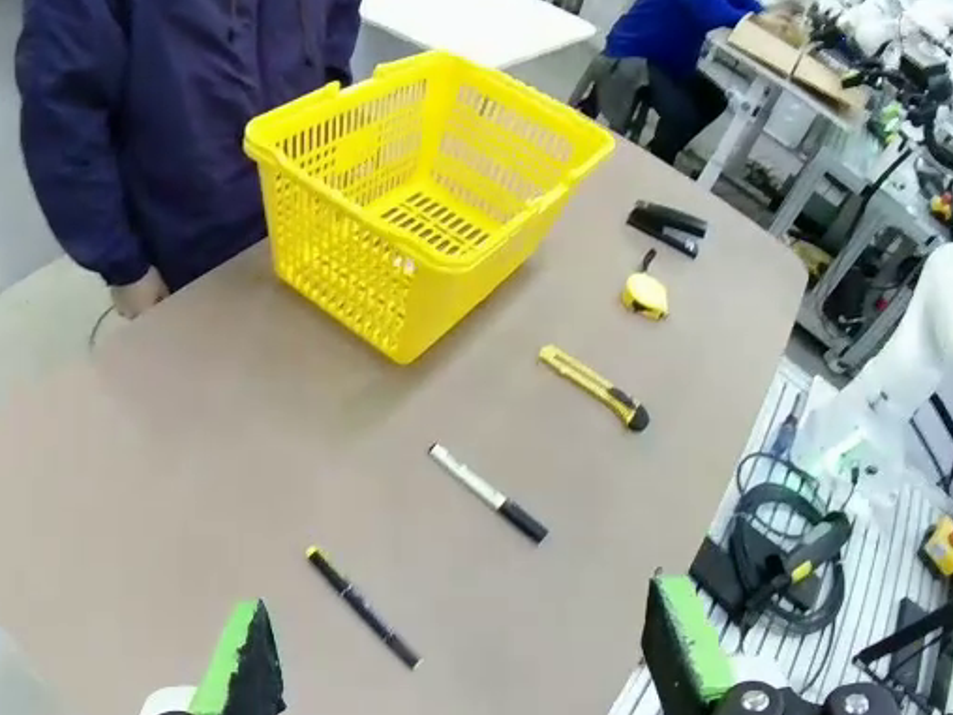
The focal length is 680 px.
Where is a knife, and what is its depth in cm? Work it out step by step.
Position in the image: (593, 383)
Endpoints: (544, 348), (646, 425)
Apparent span = √((646 - 544)² + (425 - 348)²) = 128 px
Actual span ≈ 14.3 cm
Depth = focal length × actual span / apparent span = 680 × 14.3 / 128 = 76.0 cm
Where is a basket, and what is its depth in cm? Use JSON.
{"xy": [426, 186], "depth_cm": 88.3}
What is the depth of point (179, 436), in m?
0.60
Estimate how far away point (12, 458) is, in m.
0.55
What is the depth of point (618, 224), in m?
0.96
